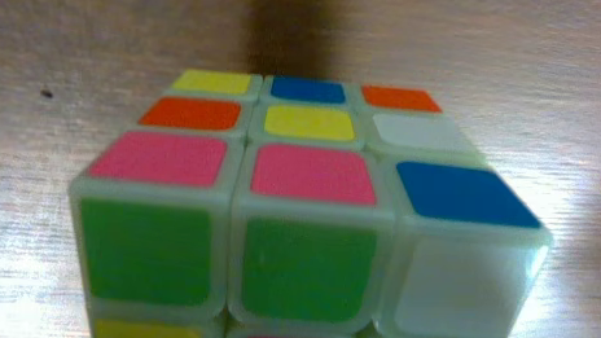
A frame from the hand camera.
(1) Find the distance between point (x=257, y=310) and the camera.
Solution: 0.055 meters
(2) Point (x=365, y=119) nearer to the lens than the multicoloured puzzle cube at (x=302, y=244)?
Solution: no
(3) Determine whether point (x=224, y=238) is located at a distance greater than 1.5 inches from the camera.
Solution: yes
